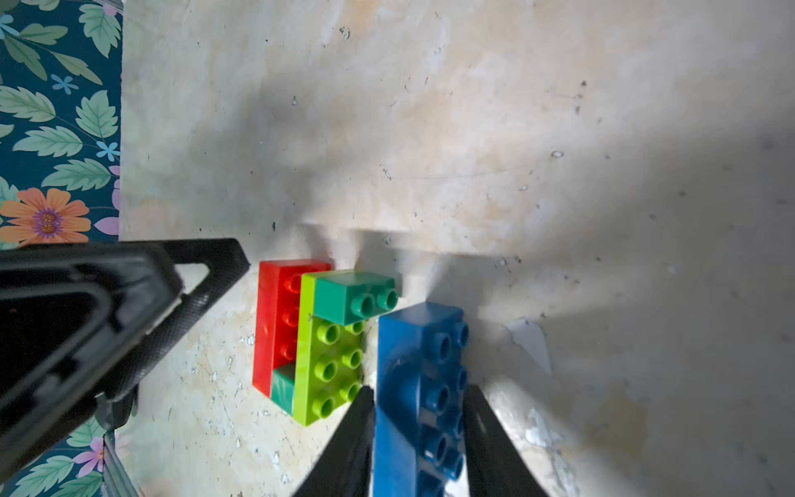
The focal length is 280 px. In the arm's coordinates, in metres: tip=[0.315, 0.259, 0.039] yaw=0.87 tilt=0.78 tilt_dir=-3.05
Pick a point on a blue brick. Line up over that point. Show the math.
Blue brick: at (417, 353)
Spot straight below the gripper: (411, 400)
Gap right in the image ≈ 0.009 m
Gap up in the image ≈ 0.018 m
Image right, in the arm's axes = (cos(yaw), sin(yaw)) = (cos(0.87), sin(0.87)) = (0.645, 0.764)
Image up, in the arm's axes = (-sin(yaw), cos(yaw)) = (-0.764, 0.645)
Move = gap right · image right + gap up · image up = 0.009 · (0.645, 0.764) + 0.018 · (-0.764, 0.645) = (-0.008, 0.018) m
Target = tip + move = (0.315, 0.259) + (-0.008, 0.018) = (0.307, 0.277) m
Distance to move = √((-0.008)² + 0.018²) = 0.01970 m
Already lined up (within 0.02 m)? 0.01970 < 0.02, so yes
